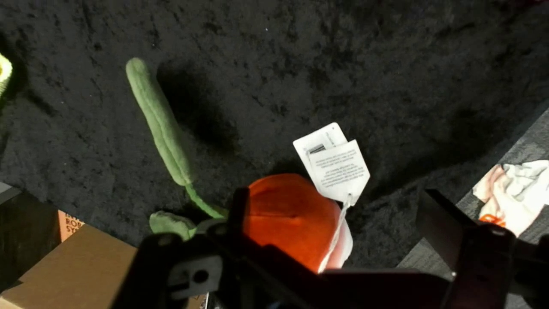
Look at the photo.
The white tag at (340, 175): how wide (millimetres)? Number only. 35
